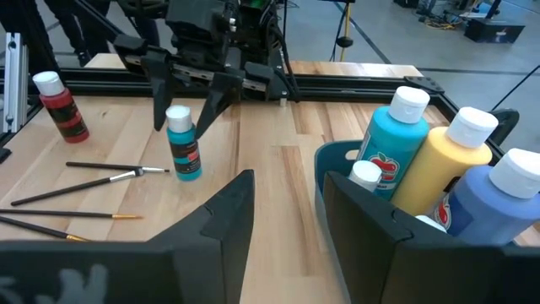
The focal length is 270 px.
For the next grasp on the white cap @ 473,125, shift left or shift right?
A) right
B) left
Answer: A
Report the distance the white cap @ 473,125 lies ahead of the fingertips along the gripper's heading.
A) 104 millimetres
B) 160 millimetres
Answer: A
